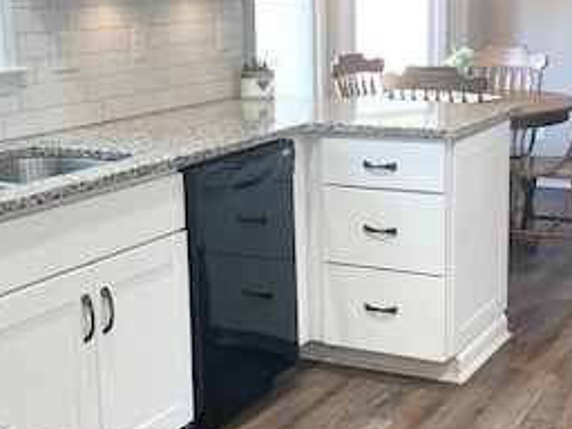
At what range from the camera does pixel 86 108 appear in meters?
3.46

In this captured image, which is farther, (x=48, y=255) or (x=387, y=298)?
(x=387, y=298)

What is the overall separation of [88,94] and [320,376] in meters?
1.27

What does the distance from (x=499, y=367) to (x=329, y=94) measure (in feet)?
7.74

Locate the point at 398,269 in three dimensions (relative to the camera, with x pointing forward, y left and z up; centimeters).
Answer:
(352, -38, -18)

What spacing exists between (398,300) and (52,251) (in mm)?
1425

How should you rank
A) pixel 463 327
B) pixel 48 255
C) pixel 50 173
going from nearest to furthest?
1. pixel 48 255
2. pixel 50 173
3. pixel 463 327

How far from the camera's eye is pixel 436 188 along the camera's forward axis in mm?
3388

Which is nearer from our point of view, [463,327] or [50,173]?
[50,173]

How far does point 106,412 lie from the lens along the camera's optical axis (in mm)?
2716

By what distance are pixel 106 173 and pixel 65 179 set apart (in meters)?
0.11

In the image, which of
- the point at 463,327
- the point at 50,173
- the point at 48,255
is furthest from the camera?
the point at 463,327

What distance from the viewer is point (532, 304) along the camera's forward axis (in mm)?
4495

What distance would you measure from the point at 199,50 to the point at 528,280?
194cm

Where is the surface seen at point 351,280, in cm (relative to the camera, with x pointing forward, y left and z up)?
(363, -23, -23)

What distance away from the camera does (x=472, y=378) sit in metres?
3.67

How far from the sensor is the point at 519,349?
3.96 meters

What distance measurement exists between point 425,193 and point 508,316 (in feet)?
3.79

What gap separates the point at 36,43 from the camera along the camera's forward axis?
3253mm

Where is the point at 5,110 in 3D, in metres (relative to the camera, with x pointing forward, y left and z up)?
(3.16, 0.84, 0.31)

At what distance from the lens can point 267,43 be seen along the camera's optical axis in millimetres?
5325

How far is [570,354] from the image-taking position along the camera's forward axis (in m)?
3.91
